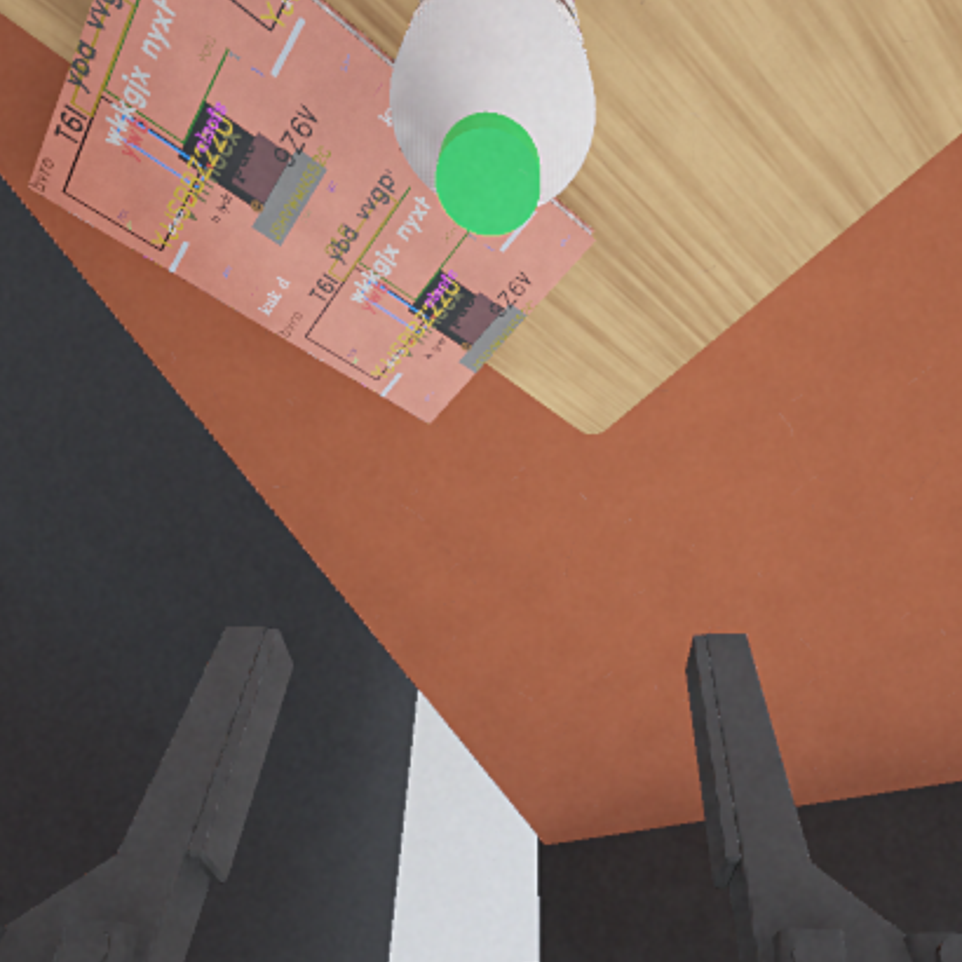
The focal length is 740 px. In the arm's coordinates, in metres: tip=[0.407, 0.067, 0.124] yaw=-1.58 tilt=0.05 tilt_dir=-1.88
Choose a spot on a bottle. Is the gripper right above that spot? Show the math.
Bottle: pixel (493, 76)
Where the gripper would land: (503, 215)
Offset right in the picture ≈ -0.002 m
Offset up in the picture ≈ 0.027 m
Picture right, in the arm's axes = (cos(yaw), sin(yaw)) = (cos(-1.58), sin(-1.58)) = (-0.009, -1.000)
Picture up, in the arm's axes = (-sin(yaw), cos(yaw)) = (1.000, -0.009)
Move = offset right × picture right + offset up × picture up = -0.002 × (-0.009, -1.000) + 0.027 × (1.000, -0.009) = (0.027, 0.002) m
Target = tip + move = (0.407, 0.067) + (0.027, 0.002) = (0.434, 0.069) m
Length of the move = √(0.027² + 0.002²) = 0.027 m
Lined up (within 0.02 m)? 0.027 ≥ 0.02, so no
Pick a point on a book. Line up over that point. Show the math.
Book: pixel (278, 160)
Where the gripper would land: (503, 215)
Offset right in the picture ≈ -0.120 m
Offset up in the picture ≈ -0.051 m (as if seen from straight overhead; perspective puts the point's pixel above the landing spot)
Picture right, in the arm's axes = (cos(yaw), sin(yaw)) = (cos(-1.58), sin(-1.58)) = (-0.009, -1.000)
Picture up, in the arm's axes = (-sin(yaw), cos(yaw)) = (1.000, -0.009)
Move = offset right × picture right + offset up × picture up = -0.120 × (-0.009, -1.000) + (-0.051) × (1.000, -0.009) = (-0.050, 0.120) m
Target = tip + move = (0.407, 0.067) + (-0.050, 0.120) = (0.357, 0.187) m
Length of the move = √((-0.050)² + 0.120²) = 0.130 m
Lined up already (within 0.02 m)? 0.130 ≥ 0.02, so no
